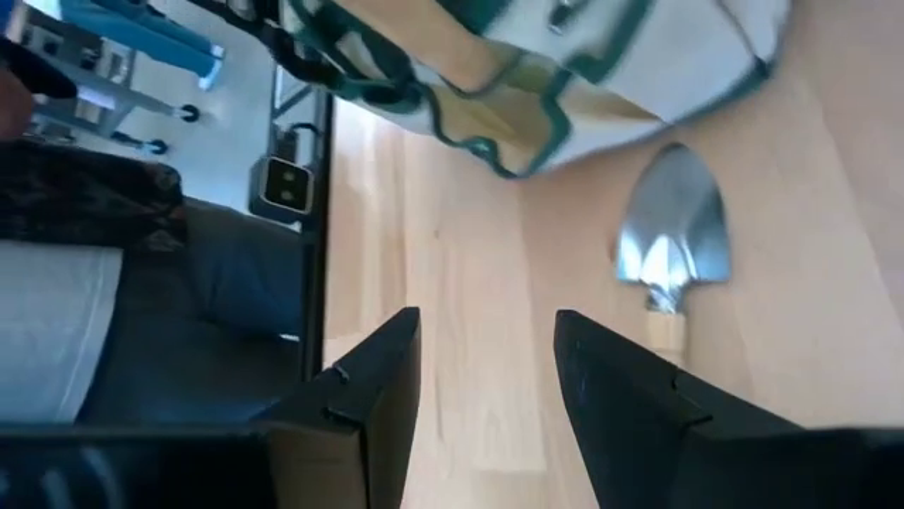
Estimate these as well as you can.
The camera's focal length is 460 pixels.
Suppose the wooden handle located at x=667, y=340 and a cup placed at the exact middle of the image trade positions. Which way does the cup travel, left or right?
Right.
Pushing it away from the image centre, which direction does the wooden-handled trowel go: right or left?
Right.
